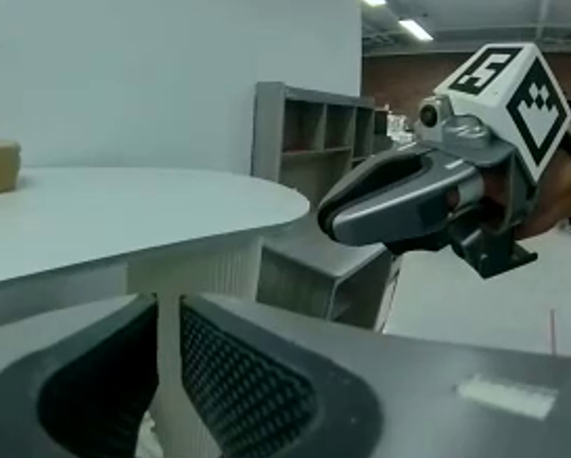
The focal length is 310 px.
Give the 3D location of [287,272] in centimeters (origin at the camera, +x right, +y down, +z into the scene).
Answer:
(1.0, 16.3, 125.0)

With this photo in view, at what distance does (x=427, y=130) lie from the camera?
0.278 metres

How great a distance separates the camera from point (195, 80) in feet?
3.021

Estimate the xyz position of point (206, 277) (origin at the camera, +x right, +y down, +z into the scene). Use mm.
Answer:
(-136, 89, 565)

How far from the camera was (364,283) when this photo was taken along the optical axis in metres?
1.789

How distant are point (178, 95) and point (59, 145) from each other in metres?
0.411

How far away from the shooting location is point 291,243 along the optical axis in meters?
1.301

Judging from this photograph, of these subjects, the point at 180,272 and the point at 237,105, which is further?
the point at 237,105

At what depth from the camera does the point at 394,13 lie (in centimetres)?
391.2

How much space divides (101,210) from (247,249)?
10.93 inches

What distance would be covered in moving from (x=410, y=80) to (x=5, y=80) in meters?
6.302

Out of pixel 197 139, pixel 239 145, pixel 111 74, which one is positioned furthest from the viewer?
pixel 239 145

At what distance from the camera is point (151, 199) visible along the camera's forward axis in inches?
20.73

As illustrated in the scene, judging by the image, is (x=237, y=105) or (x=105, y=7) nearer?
(x=105, y=7)

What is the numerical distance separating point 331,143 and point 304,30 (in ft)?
1.890

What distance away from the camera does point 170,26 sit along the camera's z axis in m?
0.779

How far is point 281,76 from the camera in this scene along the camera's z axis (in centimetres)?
125.6

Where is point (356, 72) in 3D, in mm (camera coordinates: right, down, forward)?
(465, -884, 1799)

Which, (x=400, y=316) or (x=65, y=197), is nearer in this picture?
(x=65, y=197)

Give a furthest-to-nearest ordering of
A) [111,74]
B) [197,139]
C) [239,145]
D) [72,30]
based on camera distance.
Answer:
[239,145] > [197,139] > [111,74] > [72,30]

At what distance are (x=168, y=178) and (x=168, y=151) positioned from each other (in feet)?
0.921

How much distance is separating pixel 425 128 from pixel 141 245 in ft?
1.067

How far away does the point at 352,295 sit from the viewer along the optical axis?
1839mm
